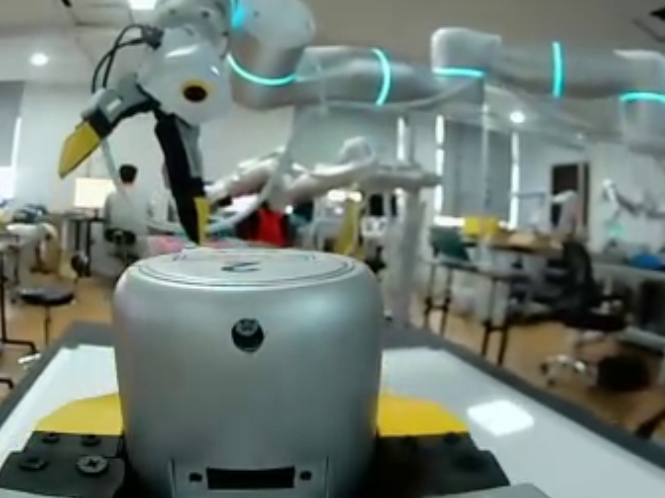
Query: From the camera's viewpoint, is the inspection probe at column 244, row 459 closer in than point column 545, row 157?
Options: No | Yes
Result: Yes
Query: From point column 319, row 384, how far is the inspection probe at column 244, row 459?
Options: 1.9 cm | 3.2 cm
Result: 1.9 cm
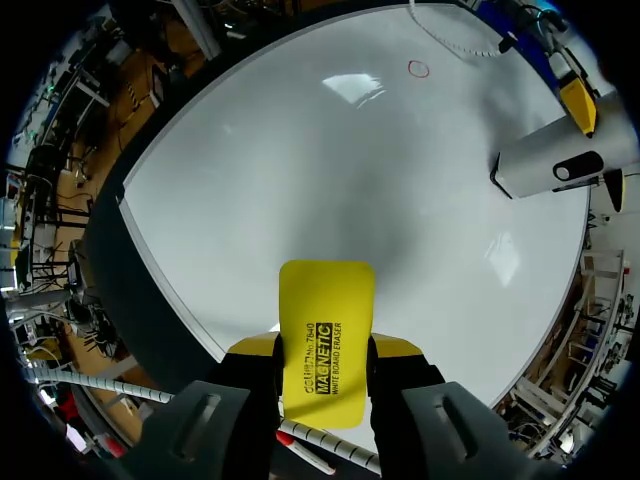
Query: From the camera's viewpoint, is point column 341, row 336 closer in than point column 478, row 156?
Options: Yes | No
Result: Yes
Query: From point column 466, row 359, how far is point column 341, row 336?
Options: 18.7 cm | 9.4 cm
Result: 18.7 cm
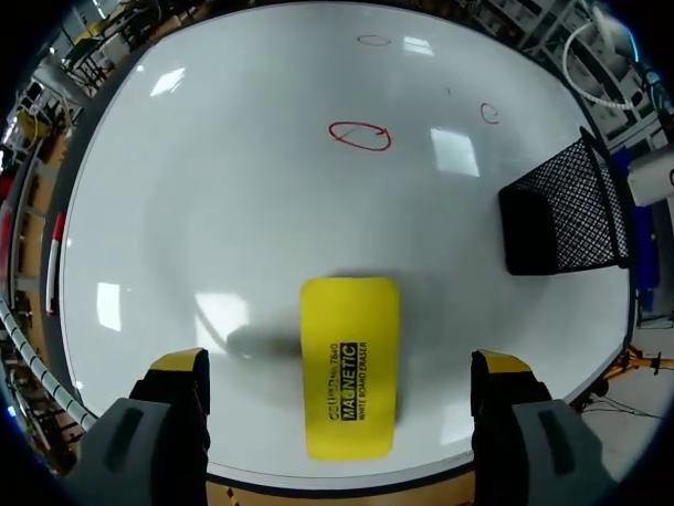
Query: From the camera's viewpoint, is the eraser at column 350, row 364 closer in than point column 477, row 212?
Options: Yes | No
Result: Yes
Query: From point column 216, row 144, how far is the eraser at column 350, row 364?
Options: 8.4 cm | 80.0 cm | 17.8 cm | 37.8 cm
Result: 17.8 cm
